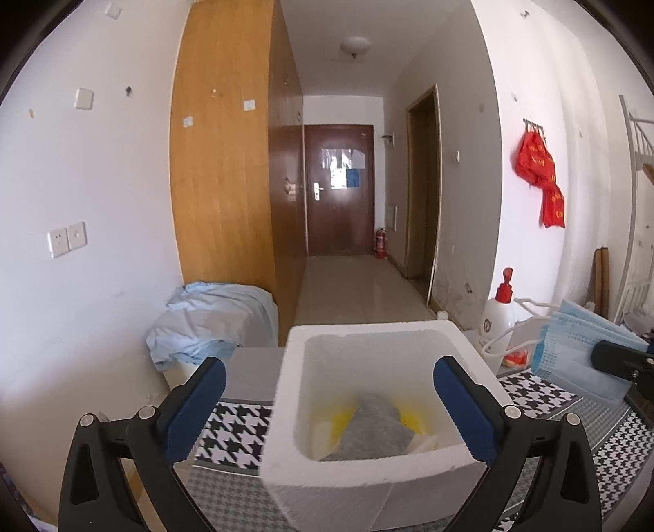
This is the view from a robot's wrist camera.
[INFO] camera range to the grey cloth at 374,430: 8 in
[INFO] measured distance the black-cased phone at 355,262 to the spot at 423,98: Not in frame
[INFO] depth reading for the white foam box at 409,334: 10 in
